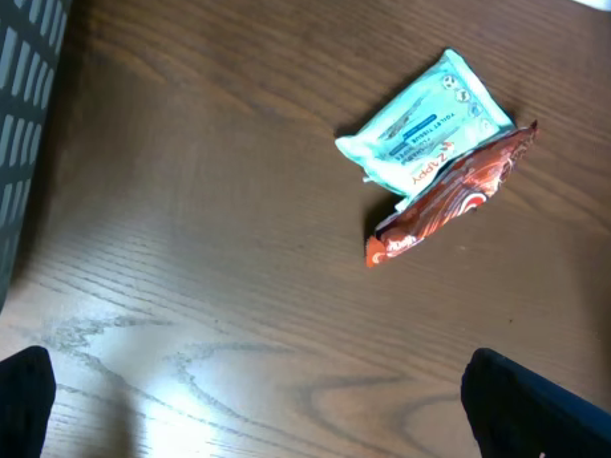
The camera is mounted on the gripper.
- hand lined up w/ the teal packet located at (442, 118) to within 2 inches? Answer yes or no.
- No.
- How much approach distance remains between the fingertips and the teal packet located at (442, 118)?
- Approx. 10.6 inches.
